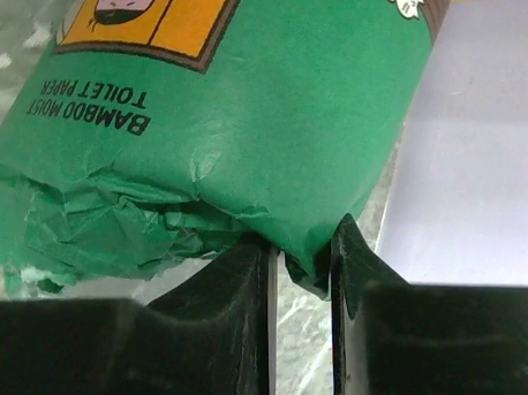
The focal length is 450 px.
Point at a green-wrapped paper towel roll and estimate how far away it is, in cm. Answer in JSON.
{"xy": [253, 99], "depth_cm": 11.3}
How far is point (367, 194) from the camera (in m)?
0.143
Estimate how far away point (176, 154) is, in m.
0.103
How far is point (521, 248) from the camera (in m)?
0.362
